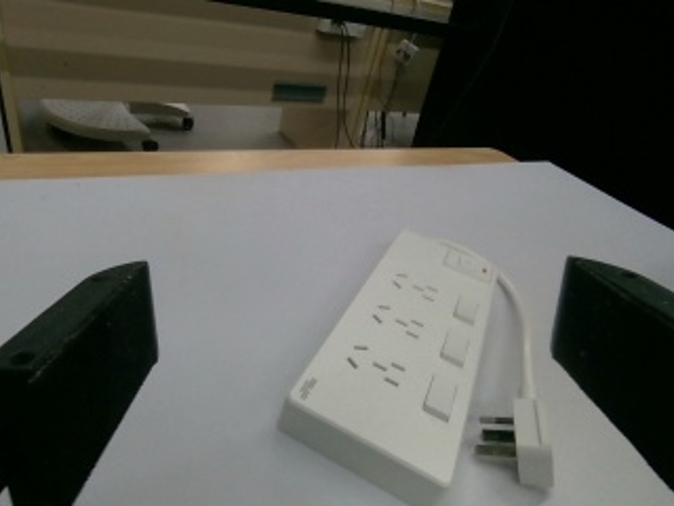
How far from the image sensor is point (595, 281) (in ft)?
0.292

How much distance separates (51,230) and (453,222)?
0.368 meters

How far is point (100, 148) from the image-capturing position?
1602 millimetres

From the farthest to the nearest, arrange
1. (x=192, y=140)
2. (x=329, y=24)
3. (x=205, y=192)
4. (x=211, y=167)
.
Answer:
(x=192, y=140) > (x=329, y=24) > (x=211, y=167) > (x=205, y=192)

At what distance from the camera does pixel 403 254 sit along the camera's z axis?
35.9 cm

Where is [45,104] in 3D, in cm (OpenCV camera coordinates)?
(-106.7, -54.3, 159.0)

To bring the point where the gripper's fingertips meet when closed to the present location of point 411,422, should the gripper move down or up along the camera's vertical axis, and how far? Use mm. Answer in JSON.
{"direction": "down", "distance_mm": 77}

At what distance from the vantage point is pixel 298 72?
149.6cm

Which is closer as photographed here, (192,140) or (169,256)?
(169,256)

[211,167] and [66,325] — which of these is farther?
[211,167]

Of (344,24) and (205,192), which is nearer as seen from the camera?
(205,192)

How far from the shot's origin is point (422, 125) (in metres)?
1.610

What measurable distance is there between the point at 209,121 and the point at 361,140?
30.10 inches

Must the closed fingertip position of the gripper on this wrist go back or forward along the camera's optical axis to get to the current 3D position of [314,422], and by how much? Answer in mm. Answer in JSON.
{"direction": "forward", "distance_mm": 107}

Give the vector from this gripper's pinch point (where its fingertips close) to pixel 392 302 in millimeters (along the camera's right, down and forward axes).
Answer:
(34, 25, 192)

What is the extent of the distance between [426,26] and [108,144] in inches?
46.26

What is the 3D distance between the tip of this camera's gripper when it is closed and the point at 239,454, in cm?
14.5

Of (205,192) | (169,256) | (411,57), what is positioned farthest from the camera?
(411,57)

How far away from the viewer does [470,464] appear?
0.247 metres

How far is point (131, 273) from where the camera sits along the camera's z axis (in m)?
0.088

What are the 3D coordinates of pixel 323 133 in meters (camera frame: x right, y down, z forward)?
(-0.058, -0.466, 1.792)

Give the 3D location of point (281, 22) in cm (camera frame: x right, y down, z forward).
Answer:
(-17.2, -69.9, 137.2)

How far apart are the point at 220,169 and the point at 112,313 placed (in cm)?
43.3

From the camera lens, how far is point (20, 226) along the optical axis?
30.9 cm

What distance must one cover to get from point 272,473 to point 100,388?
16.2 centimetres

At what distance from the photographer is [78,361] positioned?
0.221 feet

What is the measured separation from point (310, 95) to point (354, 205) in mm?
1210
